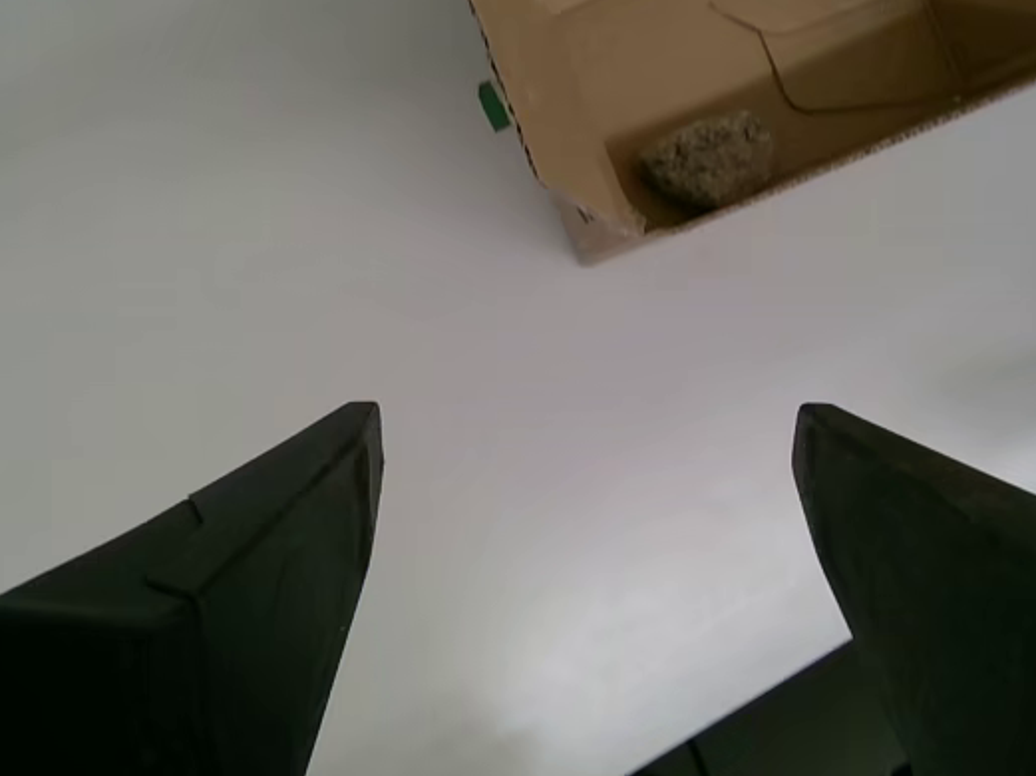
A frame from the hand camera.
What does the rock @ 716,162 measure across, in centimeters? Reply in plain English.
The real-world width of the rock @ 716,162 is close to 4.2 cm.
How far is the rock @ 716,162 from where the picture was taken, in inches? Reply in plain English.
The rock @ 716,162 is at a depth of 14.9 in.
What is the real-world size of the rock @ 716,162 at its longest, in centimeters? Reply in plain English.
The maximum extent of the rock @ 716,162 is roughly 6.2 cm.
